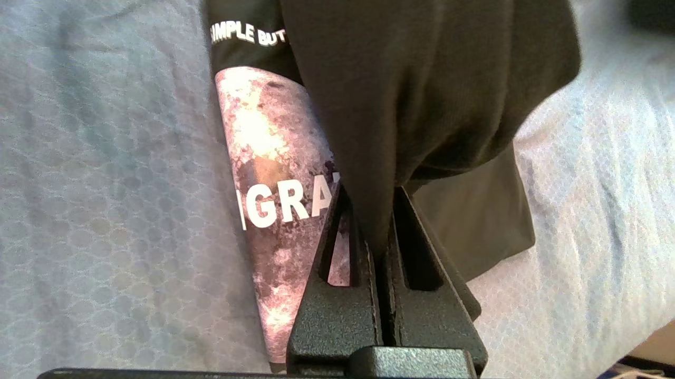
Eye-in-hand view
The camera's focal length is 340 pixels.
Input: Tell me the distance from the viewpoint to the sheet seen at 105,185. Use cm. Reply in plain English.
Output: Looking through the camera, the sheet seen at 105,185 is about 13.7 cm away.
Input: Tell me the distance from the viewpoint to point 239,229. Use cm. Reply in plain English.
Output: Looking through the camera, point 239,229 is about 16.2 cm away.
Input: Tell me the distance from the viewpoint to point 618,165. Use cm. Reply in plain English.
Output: Looking through the camera, point 618,165 is about 36.0 cm away.
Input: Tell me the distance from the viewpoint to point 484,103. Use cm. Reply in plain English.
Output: Looking through the camera, point 484,103 is about 11.5 cm away.
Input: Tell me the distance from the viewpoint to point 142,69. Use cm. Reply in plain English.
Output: Looking through the camera, point 142,69 is about 15.0 cm away.
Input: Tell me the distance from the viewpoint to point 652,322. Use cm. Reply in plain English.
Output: Looking through the camera, point 652,322 is about 37.9 cm away.
